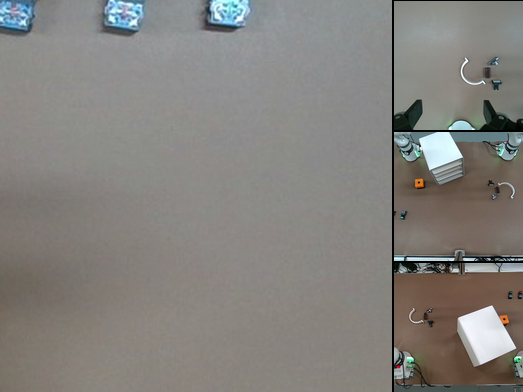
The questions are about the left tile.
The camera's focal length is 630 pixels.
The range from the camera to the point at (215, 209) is 25.7 in.
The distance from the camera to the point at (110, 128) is 24.5 in.
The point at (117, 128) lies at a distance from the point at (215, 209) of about 5.1 in.
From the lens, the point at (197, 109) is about 24.9 in away.
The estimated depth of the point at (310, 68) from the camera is 25.3 in.
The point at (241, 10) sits 23.4 in from the camera.
